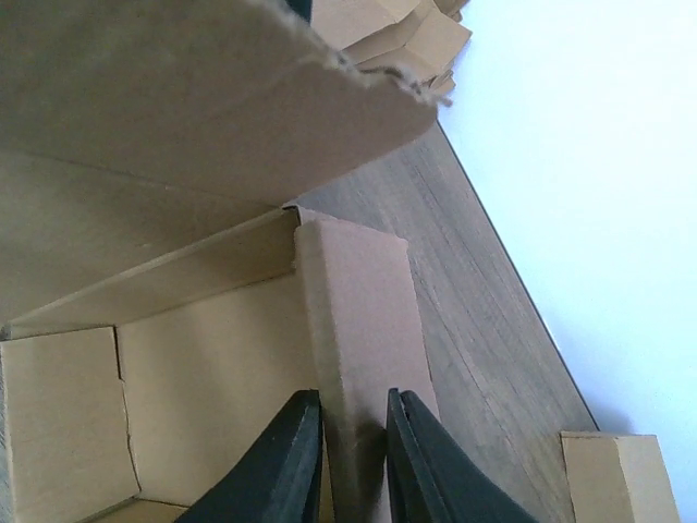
Q1. dist the point at <122, 294> to the point at <524, 61> in cm?
A1. 47.3 centimeters

Q2. nearer the camera? the point at <343, 371> or the point at <122, 294>
A2. the point at <343, 371>

Q3. Give the depth of the point at <524, 61> relative to the camera. I need it in cm.
A3. 46.1 centimeters

Q4. The point at <438, 242> — depth in cm?
A4. 44.9 centimeters

Q5. Checking: how far is the point at <637, 270> from my camera right now in cm?
A5. 47.2 centimeters

Q6. What's the additional depth of the point at <530, 147> compared with the point at <363, 63> in cm?
A6. 6.4 centimeters

Q7. Give an estimate of the distance between the point at <438, 242> and the point at <530, 147>. I need it in cm.
A7. 16.9 centimeters

Q8. Find the distance between the point at <343, 371> and the point at <637, 270>. I need it in cm.
A8. 50.7 centimeters

